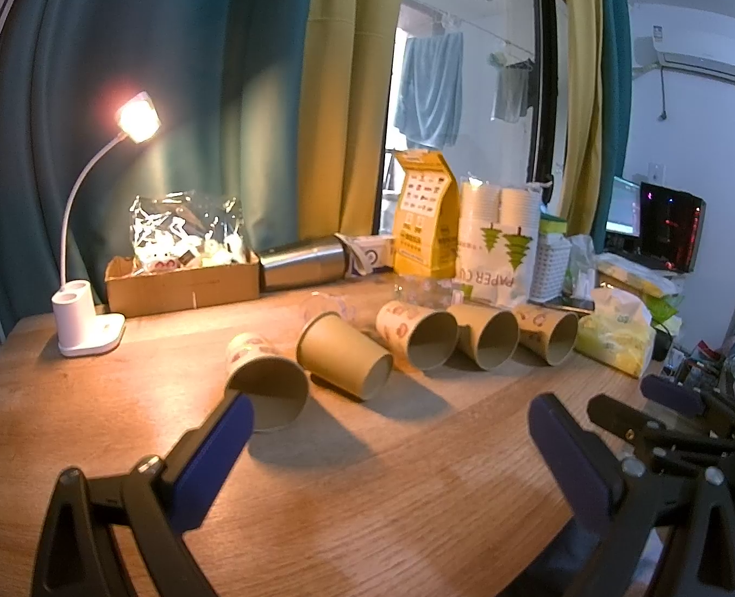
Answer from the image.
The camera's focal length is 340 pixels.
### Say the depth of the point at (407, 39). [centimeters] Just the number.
150.9

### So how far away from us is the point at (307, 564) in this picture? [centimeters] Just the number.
15.2

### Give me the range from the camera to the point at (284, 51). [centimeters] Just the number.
41.5

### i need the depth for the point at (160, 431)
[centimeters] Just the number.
23.7

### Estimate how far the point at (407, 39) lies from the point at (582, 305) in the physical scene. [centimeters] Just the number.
182.6

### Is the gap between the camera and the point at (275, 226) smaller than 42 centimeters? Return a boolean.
false

